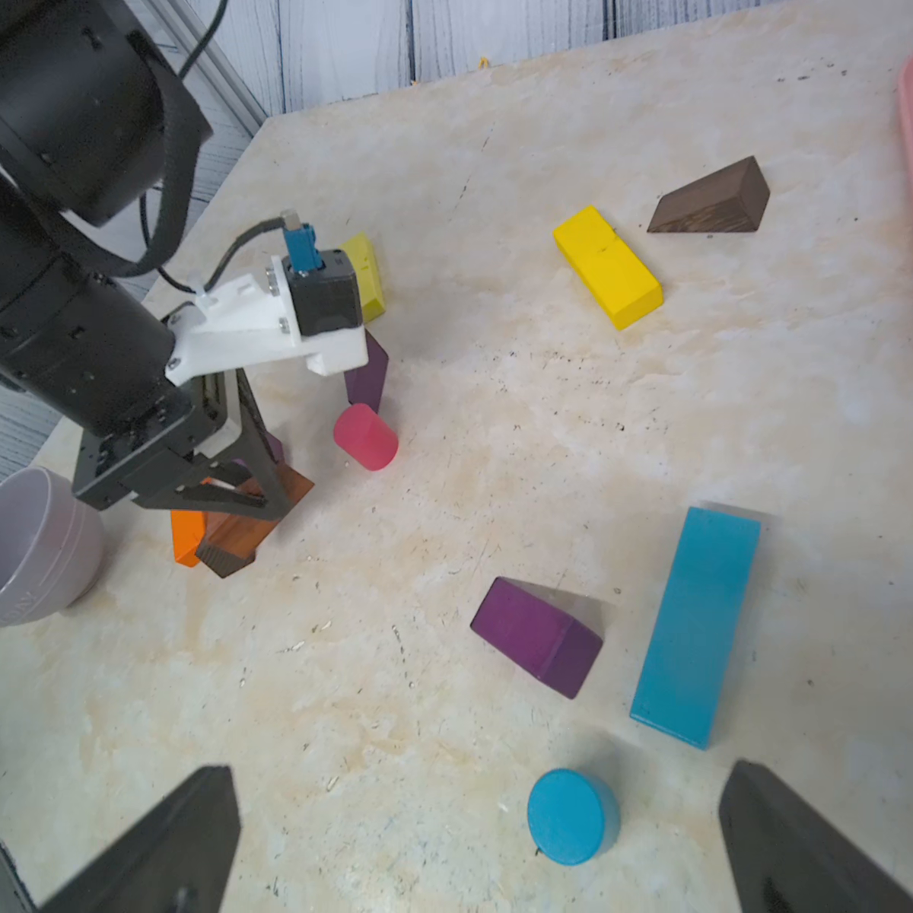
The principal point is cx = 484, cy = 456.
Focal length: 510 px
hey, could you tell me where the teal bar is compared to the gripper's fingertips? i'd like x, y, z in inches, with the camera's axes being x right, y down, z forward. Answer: (3.0, 1.0, 4.2)
